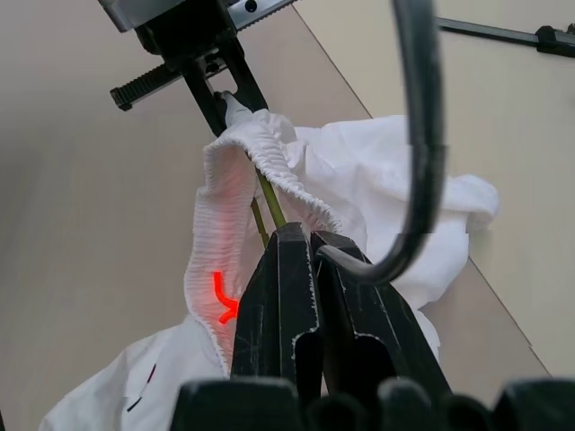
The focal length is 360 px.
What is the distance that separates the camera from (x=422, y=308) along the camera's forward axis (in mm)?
314

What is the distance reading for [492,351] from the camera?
311 millimetres

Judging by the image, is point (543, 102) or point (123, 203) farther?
point (543, 102)

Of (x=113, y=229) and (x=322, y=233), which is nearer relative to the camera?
(x=322, y=233)

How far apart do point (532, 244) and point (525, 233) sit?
13mm

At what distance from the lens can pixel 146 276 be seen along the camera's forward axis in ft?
0.92

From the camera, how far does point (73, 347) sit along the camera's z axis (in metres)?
0.26

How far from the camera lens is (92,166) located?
0.31 metres

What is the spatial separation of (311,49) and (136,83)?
27.0 centimetres

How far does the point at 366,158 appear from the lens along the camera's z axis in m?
0.31

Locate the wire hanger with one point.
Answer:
[414, 143]

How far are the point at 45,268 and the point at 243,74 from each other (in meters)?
0.22

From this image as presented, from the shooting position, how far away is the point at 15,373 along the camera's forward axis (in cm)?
25.2

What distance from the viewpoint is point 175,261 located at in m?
0.29

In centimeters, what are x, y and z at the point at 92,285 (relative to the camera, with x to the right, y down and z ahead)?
(-14.8, 5.8, 27.5)

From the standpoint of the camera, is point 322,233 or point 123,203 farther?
point 123,203

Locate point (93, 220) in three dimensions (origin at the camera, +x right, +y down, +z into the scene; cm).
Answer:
(-15.7, 0.7, 29.4)
